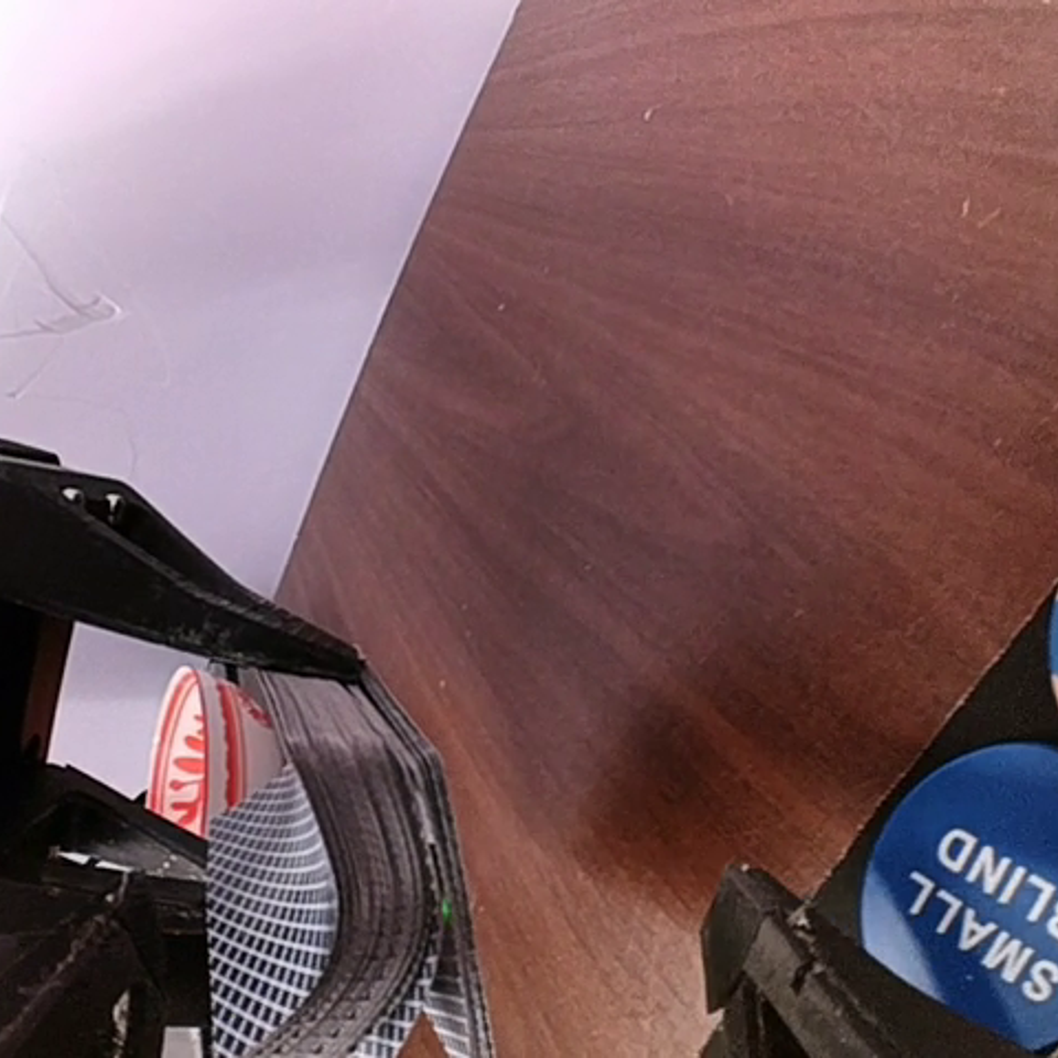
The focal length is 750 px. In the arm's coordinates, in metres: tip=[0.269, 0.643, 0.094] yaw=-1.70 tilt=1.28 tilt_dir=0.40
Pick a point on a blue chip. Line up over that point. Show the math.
Blue chip: at (992, 887)
Going straight down, the gripper lands at: (440, 923)
Offset right in the picture ≈ 0.050 m
Offset up in the picture ≈ -0.007 m (as if seen from straight overhead; perspective puts the point's pixel above the landing spot)
Picture right, in the arm's axes = (cos(yaw), sin(yaw)) = (cos(-1.70), sin(-1.70)) = (-0.129, -0.992)
Picture up, in the arm's axes = (-sin(yaw), cos(yaw)) = (0.992, -0.129)
Move = offset right · picture right + offset up · picture up = 0.050 · (-0.129, -0.992) + (-0.007) · (0.992, -0.129) = (-0.013, -0.049) m
New position = tip + move = (0.269, 0.643) + (-0.013, -0.049) = (0.256, 0.594) m
Distance to move = √((-0.013)² + (-0.049)²) = 0.051 m
Lined up to begin with (within 0.02 m)? 0.051 ≥ 0.02, so no
